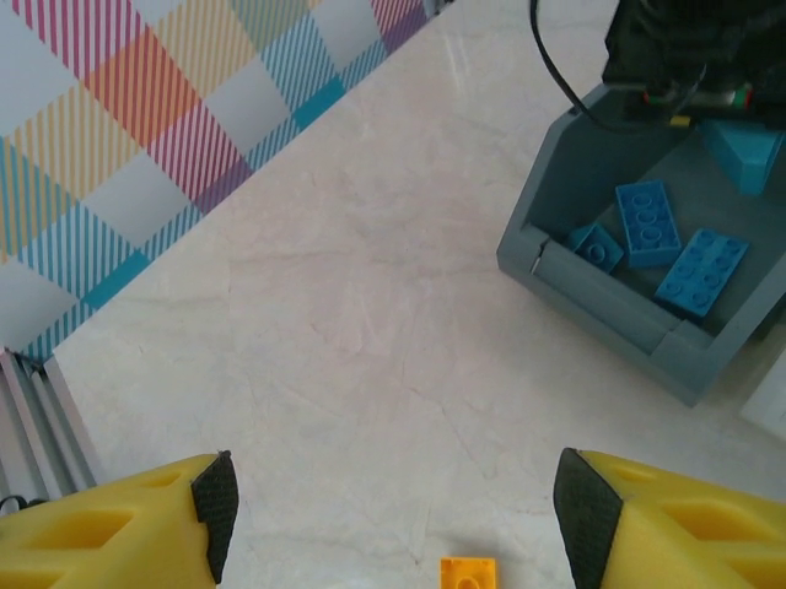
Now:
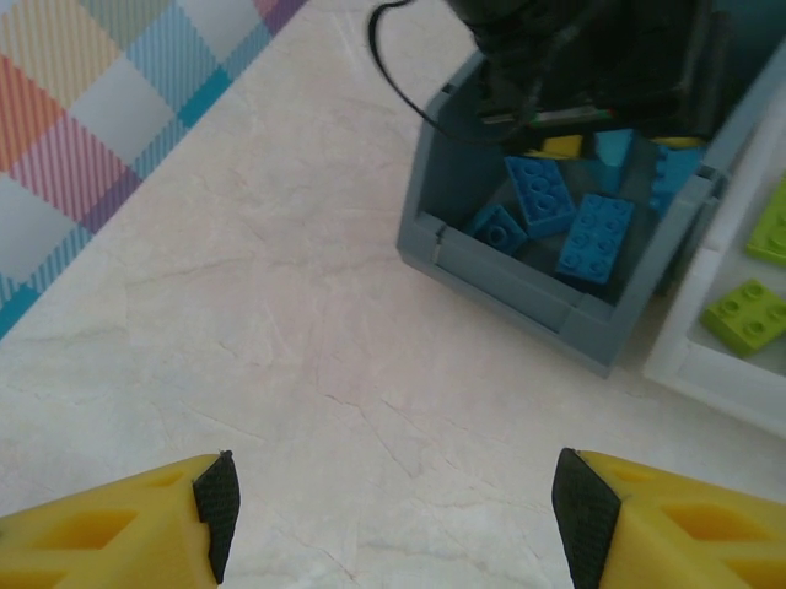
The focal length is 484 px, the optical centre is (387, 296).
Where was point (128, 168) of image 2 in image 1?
[242, 158]
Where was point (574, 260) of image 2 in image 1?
[675, 288]
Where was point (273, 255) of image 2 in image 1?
[371, 252]
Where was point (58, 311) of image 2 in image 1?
[167, 276]
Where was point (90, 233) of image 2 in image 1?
[200, 212]
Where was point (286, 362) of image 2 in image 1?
[374, 352]
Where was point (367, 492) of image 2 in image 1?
[441, 485]
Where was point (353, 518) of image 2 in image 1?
[424, 507]
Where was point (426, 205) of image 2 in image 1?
[534, 218]
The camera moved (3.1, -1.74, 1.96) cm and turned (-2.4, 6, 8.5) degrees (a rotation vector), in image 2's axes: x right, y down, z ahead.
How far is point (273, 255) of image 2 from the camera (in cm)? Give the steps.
In image 1: (371, 252)
Lens distortion: small
With the camera's turn undone = (371, 252) rotated by (2.4, -6, -8.5) degrees = (312, 238)
Shift in x = 312 − 273 = 39 px
Pixels from centre = 312 − 387 = -75 px
Depth = (focal length × move right − pixels from centre × move ahead) / shift = (484 × 3.1 − (-75) × 1.96) / 39 = (1500.4 − (-147)) / 39 = 1647.4 / 39 = 42.2 cm
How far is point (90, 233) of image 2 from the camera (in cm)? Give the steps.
In image 1: (200, 212)
Lens distortion: small
With the camera's turn undone = (200, 212) rotated by (2.4, -6, -8.5) degrees = (125, 221)
Shift in x = 125 − 90 = 35 px
Pixels from centre = 125 − 387 = -262 px
Depth = (focal length × move right − pixels from centre × move ahead) / shift = (484 × 3.1 − (-262) × 1.96) / 35 = (1500.4 − (-513.52)) / 35 = 2013.92 / 35 = 57.5 cm
